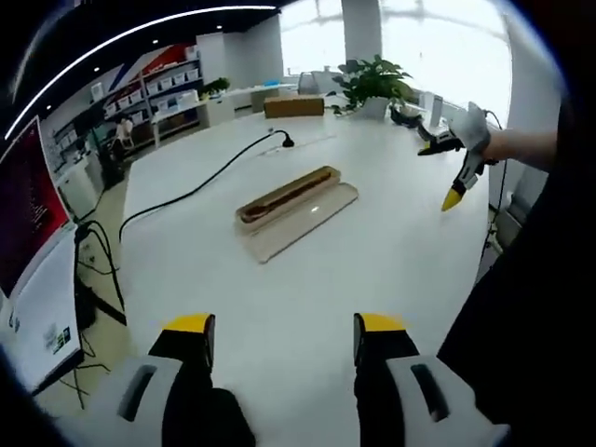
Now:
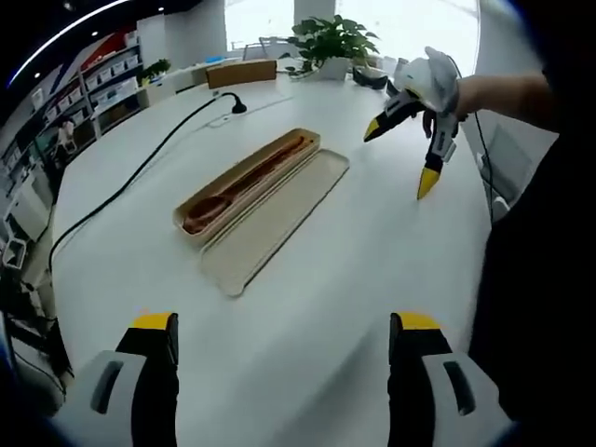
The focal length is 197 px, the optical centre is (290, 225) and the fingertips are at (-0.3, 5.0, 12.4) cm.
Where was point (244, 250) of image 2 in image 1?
[276, 238]
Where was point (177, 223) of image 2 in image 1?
[237, 216]
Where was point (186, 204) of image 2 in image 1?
[244, 207]
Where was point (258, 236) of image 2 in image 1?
[286, 231]
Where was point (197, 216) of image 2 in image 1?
[251, 215]
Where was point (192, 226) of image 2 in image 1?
[246, 219]
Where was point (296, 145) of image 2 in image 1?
[325, 178]
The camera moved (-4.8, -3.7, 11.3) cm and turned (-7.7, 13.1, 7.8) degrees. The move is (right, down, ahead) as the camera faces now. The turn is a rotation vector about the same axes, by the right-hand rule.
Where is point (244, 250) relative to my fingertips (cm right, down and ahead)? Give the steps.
In image 1: (276, 238)
Lens distortion: small
With the camera's turn undone = (276, 238) rotated by (7.7, -13.1, -7.8) degrees = (229, 216)
Shift in y = 216 - 250 = -34 px
Pixels from centre = 216 - 225 = -9 px
Depth = (focal length * move down - pixels from centre * move ahead) / shift = (197 * (-3.7) - (-9) * 11.3) / (-34) = (-728.9 - (-101.7)) / (-34) = -627.2 / (-34) = 18.4 cm
Right of the camera = (x - centre x) * depth / focal length = (244 - 290) * 18.4 / 197 = -4.3 cm
Down from the camera = (y - centre y) * depth / focal length = (250 - 225) * 18.4 / 197 = 2.3 cm
From the fingertips = (right, down, depth) - fingertips = (-4.3, 2.3, 18.4) - (-0.3, 5.0, 12.4) = (-4.0, -2.7, 6.0) cm
Would the fingertips close on that exact spot? no
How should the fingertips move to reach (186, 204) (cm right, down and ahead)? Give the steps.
In image 1: (244, 207)
Lens distortion: too large to triangulate
Depth ~ 19.4 cm
Right of the camera ~ -11.3 cm
Down from the camera ~ -2.3 cm
From the fingertips = (right, down, depth) - fingertips = (-11.3, -2.3, 19.4) - (-0.3, 5.0, 12.4) = (-11.0, -7.3, 7.0) cm
Would the fingertips close on that exact spot? no
